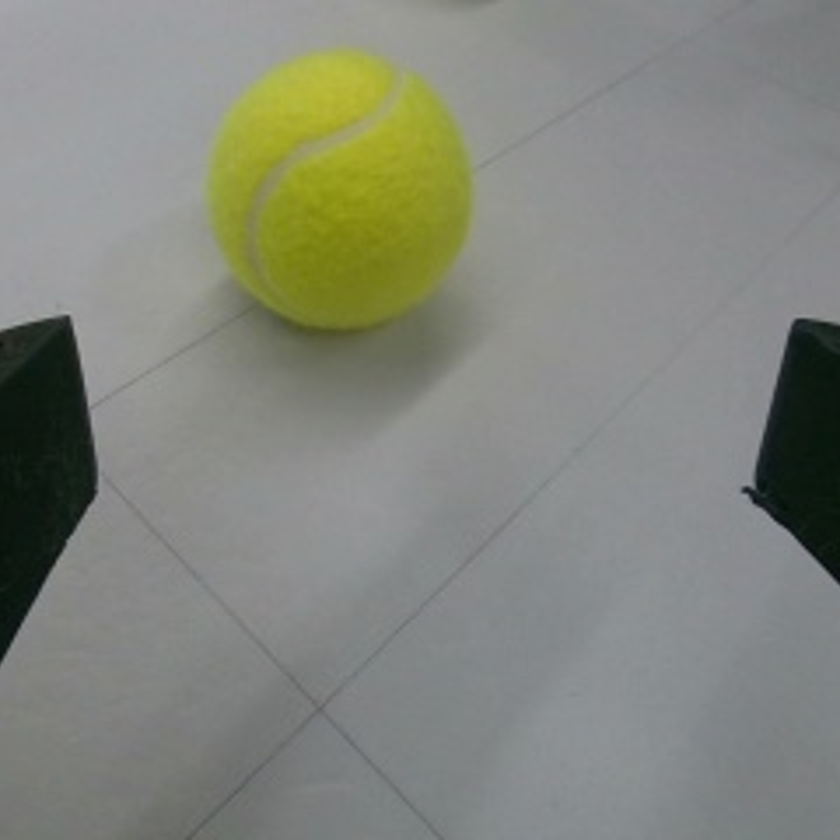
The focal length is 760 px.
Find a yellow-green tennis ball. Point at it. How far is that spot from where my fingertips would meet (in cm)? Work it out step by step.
Where the fingertips would meet: pixel (410, 386), depth ≈ 10.8 cm
Yellow-green tennis ball: pixel (337, 176), depth ≈ 16.2 cm
Forward = object depth - fingertip depth = 16.2 - 10.8 = 5.4 cm
Right of the fingertips ≈ -1.3 cm
Down from the fingertips ≈ -4.7 cm
Total distance = sqrt(forward^2 + right^2 + down^2) = sqrt(5.4^2 + (-1.3)^2 + (-4.7)^2) = 7.3 cm
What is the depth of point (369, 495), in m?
0.178
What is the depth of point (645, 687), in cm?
15.6
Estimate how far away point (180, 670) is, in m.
0.149
